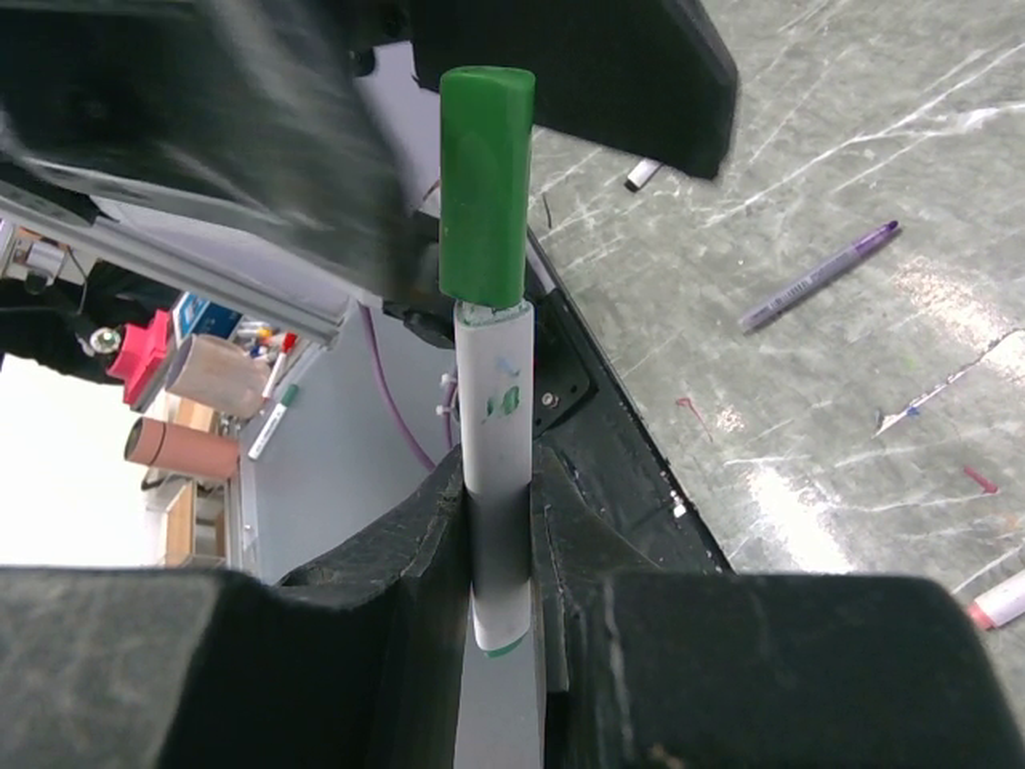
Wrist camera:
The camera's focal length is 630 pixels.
Estimate the green cap at x=486, y=100's real width, not how big it looks in the image. Answer in centimeters. Roughly is fine. Answer: 1
The length of the green cap at x=486, y=100 is what, in centimeters? Roughly is fine. Answer: 3
Length of the straight line joining the green cap at x=486, y=100 and the pen at x=859, y=249, in centimeters? Roughly is fine. Answer: 36
I'd like the distance from the camera to the pen at x=859, y=249. Answer in centimeters. Roughly is fine. Answer: 37
depth of the green cap at x=486, y=100
Answer in centimeters. Roughly is fine. Answer: 8
